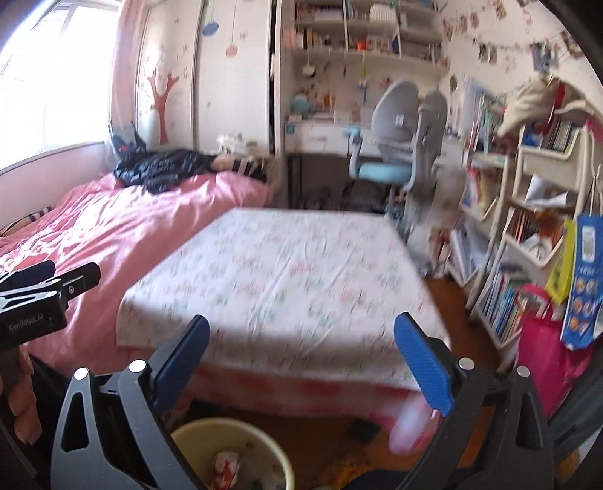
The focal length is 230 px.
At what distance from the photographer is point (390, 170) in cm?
91.8

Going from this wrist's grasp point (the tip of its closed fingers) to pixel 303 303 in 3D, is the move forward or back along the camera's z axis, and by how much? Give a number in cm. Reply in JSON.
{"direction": "forward", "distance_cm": 18.9}

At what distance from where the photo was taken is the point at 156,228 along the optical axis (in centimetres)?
47.3

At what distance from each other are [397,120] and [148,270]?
3.355 ft

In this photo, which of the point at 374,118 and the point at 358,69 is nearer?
the point at 374,118

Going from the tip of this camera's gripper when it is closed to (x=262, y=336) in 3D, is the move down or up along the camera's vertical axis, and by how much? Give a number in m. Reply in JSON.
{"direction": "down", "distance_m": 0.064}

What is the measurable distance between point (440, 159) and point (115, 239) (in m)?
1.721

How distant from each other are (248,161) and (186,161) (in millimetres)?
307

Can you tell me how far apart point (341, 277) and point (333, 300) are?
0.067m

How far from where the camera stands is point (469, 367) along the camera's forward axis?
6.2cm

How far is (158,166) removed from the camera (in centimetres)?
96.5

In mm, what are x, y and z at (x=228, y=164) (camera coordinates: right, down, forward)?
(-345, -424, 1005)

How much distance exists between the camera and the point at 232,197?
80.5cm

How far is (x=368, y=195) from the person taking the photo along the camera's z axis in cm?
181.5

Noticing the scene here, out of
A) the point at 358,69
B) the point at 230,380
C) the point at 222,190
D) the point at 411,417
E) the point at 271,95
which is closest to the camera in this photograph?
the point at 411,417

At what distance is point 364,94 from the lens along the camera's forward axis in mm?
1525

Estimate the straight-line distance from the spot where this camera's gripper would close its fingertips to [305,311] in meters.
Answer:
0.178

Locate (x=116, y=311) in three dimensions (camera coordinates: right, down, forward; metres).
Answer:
(-0.318, 0.100, 0.295)

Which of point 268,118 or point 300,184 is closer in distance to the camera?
point 268,118

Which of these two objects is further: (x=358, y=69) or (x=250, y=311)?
(x=358, y=69)

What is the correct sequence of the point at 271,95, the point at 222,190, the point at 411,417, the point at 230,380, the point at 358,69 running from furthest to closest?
the point at 358,69 → the point at 271,95 → the point at 222,190 → the point at 230,380 → the point at 411,417

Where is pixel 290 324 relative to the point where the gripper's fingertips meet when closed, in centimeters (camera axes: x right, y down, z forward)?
(-1.4, 5.1, 14.9)

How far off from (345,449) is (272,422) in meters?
0.203

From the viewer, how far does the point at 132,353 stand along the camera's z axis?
1.007ft

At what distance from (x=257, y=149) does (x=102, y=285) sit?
3.911ft

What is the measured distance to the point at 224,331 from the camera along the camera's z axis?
0.274 m

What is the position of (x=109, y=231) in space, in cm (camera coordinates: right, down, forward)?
(-46.3, -5.4, 41.5)
